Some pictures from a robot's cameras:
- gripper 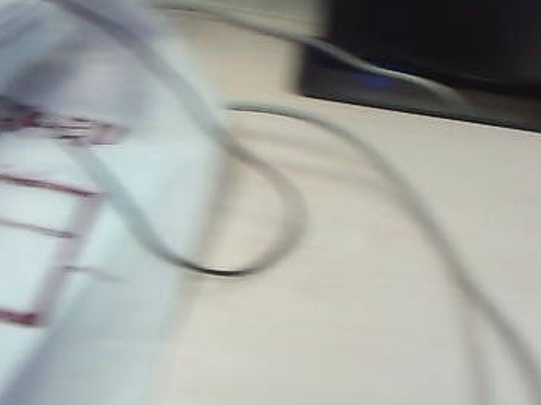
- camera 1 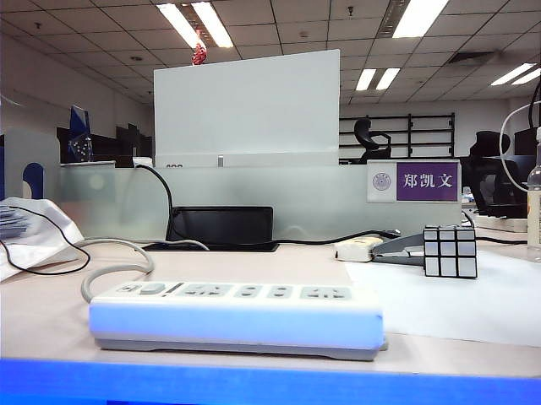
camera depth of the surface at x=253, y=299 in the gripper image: 0.36 m
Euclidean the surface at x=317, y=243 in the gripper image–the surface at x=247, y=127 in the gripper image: 0.14 m
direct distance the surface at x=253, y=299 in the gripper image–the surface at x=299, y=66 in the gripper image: 0.29 m
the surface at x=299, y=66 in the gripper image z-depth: 0.59 m
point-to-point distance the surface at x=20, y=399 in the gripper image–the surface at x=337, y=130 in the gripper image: 0.31 m
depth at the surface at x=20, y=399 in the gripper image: 0.28 m
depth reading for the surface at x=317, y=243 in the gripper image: 0.41 m
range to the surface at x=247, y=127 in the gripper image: 0.51 m
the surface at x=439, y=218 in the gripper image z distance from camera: 0.44 m
